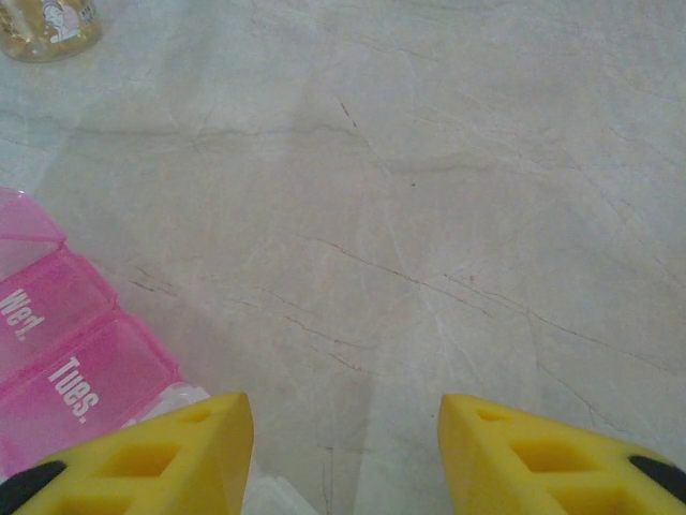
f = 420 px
> Which horizontal direction in the frame should the gripper slide to line up with the pink pill box @ (81,365)?
a) left
b) right
a
> to bring the jar @ (41,31) to the pink pill box @ (81,365), closer to camera or farther from camera?
a) closer
b) farther
a
> Assuming the gripper stays put, which way should the jar @ (41,31) be moved to align with it? Pick left or right.
a) left
b) right
b
> The jar @ (41,31) is the goal: which vertical direction on screen gets the pink pill box @ (81,365) there?
a) up
b) down
a
